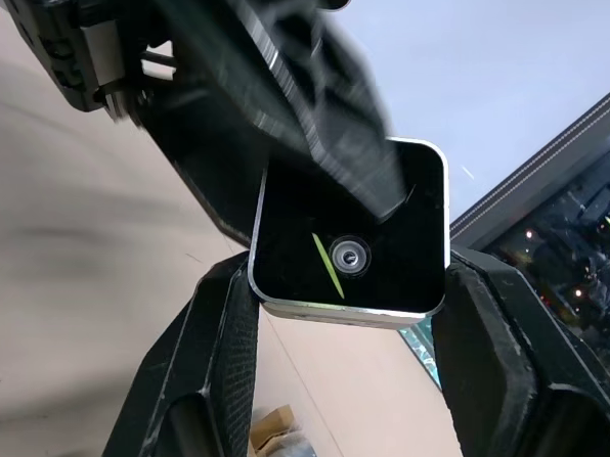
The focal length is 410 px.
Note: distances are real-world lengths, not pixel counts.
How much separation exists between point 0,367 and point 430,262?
19.0 cm

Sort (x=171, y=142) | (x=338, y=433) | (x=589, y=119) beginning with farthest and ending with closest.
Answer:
(x=589, y=119)
(x=338, y=433)
(x=171, y=142)

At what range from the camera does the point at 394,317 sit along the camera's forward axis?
0.289 ft

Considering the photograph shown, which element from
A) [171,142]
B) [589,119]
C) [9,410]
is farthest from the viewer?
[589,119]

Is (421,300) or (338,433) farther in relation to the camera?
(338,433)

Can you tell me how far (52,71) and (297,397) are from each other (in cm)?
25.7

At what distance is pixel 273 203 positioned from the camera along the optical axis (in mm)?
95

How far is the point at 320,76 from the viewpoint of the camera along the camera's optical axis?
2.86 inches

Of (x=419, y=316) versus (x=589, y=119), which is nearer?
(x=419, y=316)

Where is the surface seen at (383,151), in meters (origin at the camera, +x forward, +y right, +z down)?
(0.079, 0.015, -0.015)

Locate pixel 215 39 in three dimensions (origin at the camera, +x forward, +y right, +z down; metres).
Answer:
(0.071, -0.016, -0.033)

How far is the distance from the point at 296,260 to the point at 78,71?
2.91 inches

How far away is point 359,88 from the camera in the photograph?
0.250ft

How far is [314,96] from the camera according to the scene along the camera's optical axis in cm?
7.0

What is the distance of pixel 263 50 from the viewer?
0.066 m

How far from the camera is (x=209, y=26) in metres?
0.072

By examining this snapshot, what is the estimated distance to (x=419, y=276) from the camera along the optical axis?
0.290 feet

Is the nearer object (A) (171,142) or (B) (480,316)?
(B) (480,316)

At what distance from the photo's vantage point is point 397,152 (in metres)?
0.098

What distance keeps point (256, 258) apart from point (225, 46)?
0.142 feet

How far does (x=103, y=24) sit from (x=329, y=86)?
5.6 centimetres

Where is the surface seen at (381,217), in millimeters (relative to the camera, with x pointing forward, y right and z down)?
(85, 16, -2)

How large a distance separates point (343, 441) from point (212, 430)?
10.44 inches
